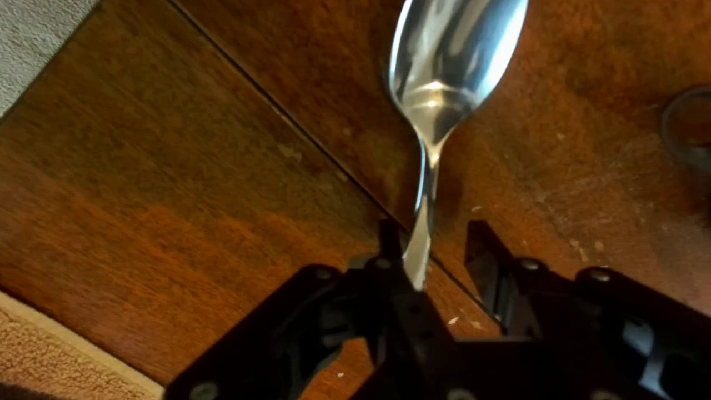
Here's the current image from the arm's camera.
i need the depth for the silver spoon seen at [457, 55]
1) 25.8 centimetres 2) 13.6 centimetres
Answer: 2)
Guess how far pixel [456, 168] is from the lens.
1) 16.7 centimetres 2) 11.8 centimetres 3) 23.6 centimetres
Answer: 1)
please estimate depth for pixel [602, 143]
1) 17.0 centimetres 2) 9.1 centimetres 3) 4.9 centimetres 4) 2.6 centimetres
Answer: 1)
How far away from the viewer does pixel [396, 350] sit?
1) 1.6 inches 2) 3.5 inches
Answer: 2)
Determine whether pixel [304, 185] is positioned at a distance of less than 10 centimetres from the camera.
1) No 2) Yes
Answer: 1)
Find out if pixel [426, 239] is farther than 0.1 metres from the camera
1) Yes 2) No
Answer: 1)
